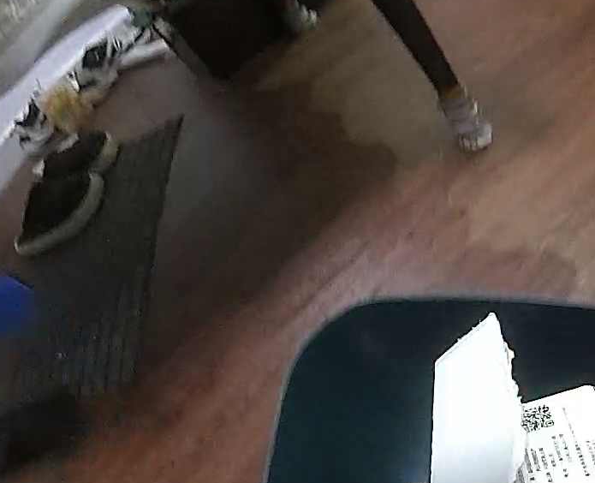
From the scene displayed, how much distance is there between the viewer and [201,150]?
3.097 ft

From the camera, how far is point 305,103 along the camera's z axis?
2.879 feet

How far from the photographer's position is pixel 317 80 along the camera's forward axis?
2.956 ft

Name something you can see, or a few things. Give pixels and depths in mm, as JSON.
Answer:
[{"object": "torn white paper", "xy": [475, 459], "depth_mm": 91}, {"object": "bin", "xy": [342, 433], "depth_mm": 303}]

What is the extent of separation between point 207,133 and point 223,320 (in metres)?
0.413

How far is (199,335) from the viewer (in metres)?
0.707

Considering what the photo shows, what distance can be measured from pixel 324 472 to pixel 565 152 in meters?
0.512

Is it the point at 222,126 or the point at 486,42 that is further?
the point at 222,126

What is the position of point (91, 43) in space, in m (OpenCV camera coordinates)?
(-0.658, -0.623, 1.453)

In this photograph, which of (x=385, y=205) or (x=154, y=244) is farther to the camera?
(x=154, y=244)

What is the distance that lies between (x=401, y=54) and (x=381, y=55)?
0.039m

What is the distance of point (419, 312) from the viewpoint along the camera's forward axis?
264mm

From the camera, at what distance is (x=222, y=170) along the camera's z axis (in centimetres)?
87.8

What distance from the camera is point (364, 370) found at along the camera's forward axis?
305 millimetres

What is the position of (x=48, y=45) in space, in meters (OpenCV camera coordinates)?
(-0.171, -0.135, 0.305)

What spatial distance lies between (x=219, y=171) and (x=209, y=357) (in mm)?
334

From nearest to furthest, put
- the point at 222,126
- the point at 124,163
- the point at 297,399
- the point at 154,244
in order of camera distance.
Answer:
the point at 297,399
the point at 154,244
the point at 222,126
the point at 124,163

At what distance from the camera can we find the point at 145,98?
119.8 centimetres
